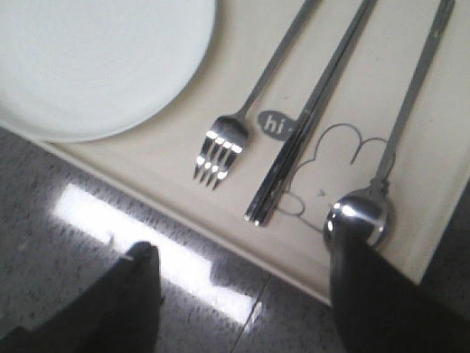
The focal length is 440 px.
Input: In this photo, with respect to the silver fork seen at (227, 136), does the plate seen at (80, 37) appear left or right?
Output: left
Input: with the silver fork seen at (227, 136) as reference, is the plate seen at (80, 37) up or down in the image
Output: up
